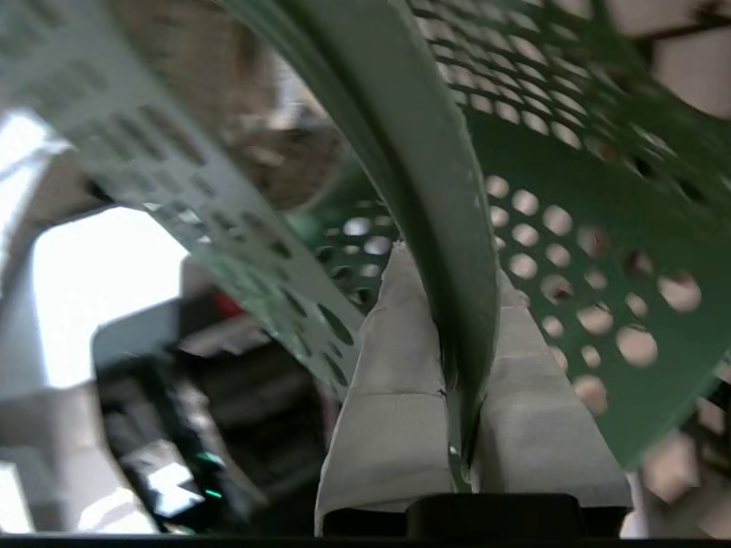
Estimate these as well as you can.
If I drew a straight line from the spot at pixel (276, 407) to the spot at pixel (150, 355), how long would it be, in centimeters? 16.4 centimeters
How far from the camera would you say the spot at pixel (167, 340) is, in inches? 20.9 inches
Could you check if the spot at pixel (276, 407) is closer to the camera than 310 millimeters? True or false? False
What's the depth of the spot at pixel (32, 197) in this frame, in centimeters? 44.4 centimeters
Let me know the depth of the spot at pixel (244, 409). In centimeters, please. 59.8 centimeters
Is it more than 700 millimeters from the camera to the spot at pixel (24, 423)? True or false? False
